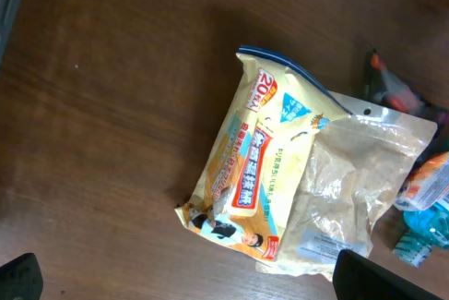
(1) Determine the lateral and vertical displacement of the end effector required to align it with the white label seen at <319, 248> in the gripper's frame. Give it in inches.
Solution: Go 6.0 inches right and 6.8 inches down.
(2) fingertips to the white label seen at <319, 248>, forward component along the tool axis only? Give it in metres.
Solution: Around 0.200 metres to go.
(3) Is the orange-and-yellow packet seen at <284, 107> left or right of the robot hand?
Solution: The answer is right.
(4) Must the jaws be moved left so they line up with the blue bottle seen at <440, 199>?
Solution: no
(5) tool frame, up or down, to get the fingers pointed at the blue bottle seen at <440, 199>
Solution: It's down.
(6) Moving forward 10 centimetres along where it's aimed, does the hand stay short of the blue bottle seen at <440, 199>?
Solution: yes
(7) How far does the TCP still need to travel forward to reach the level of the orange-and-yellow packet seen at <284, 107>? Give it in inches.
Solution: Around 8.7 inches to go.
